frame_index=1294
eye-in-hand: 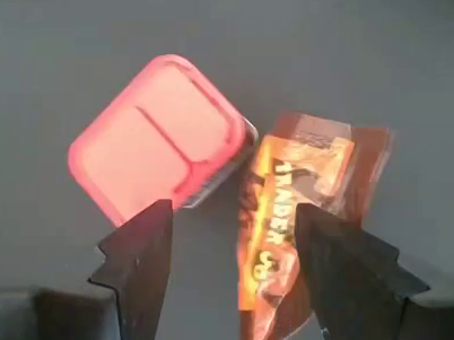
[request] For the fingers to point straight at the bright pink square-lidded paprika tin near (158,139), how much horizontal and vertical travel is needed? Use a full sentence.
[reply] The sideways and vertical offset from the gripper's axis to the bright pink square-lidded paprika tin near (158,139) is 0.027 m left and 0.010 m up.
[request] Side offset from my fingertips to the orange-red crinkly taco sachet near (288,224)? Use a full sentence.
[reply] The left-right offset of the orange-red crinkly taco sachet near (288,224) with respect to the end effector is 0.017 m right.
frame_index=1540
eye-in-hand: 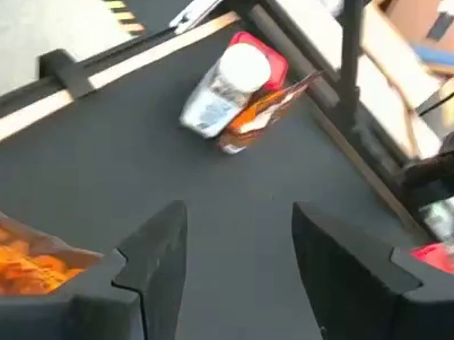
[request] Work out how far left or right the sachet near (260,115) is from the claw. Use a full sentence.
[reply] The arm's lateral step to align the jaws with the sachet near (260,115) is 0.047 m right.
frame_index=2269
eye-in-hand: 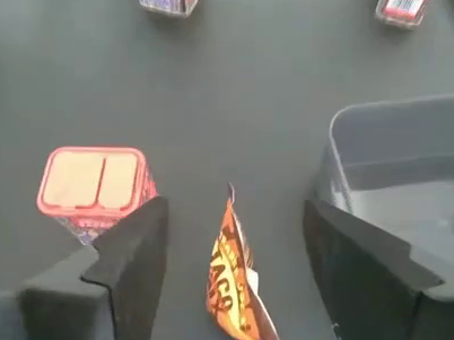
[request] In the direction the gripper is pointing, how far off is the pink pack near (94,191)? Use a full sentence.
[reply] The gripper's remaining advance to be level with the pink pack near (94,191) is 0.110 m.
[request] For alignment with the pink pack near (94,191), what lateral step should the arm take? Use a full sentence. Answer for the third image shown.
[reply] Centering the tool tip on the pink pack near (94,191) calls for a sideways translation of 0.078 m left.
